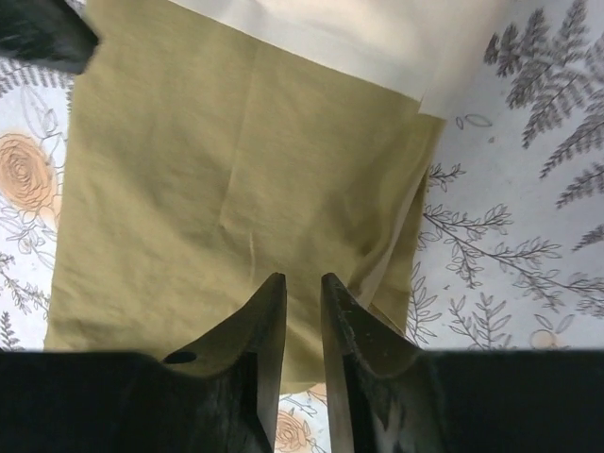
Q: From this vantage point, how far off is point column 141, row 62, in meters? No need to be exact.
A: 0.17
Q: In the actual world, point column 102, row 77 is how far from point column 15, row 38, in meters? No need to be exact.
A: 0.09
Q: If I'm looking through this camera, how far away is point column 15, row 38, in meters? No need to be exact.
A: 0.09
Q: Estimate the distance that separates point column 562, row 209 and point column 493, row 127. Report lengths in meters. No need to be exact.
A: 0.04
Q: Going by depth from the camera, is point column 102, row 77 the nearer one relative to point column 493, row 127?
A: Nope
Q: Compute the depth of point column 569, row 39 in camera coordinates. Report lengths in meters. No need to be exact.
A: 0.13
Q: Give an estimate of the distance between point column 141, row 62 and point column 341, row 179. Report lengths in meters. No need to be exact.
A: 0.10
